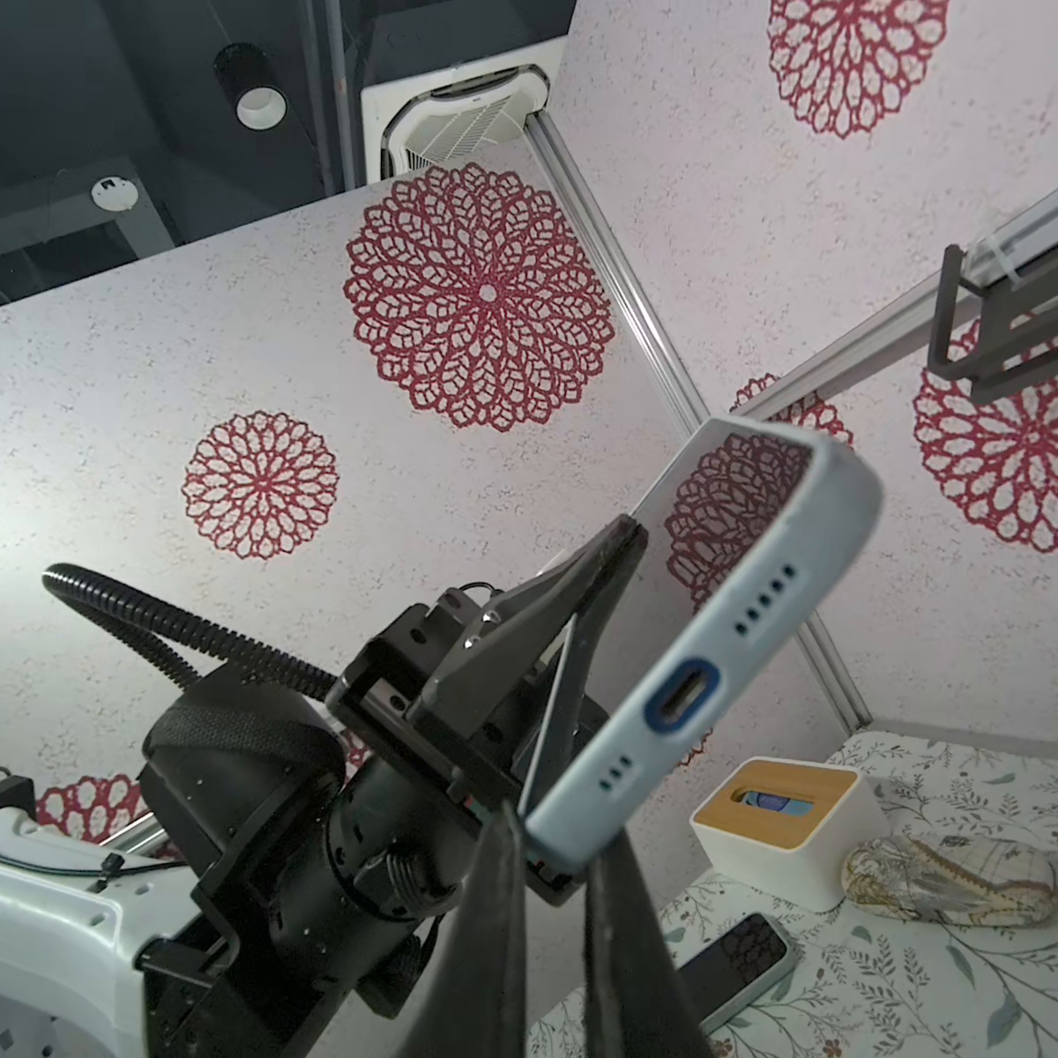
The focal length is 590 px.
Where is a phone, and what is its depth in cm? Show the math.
Position in the image: (750, 957)
Edge pixels: (713, 943), (756, 998)
Span in pixels = sqrt((756 - 713)^2 + (998 - 943)^2) = 70 px
Real span: about 5.8 cm
Depth = focal length * real span / span in pixels = 590 * 5.8 / 70 = 48.9 cm
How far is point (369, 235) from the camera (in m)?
0.807
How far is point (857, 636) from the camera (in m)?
0.789
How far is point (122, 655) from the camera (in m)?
0.637
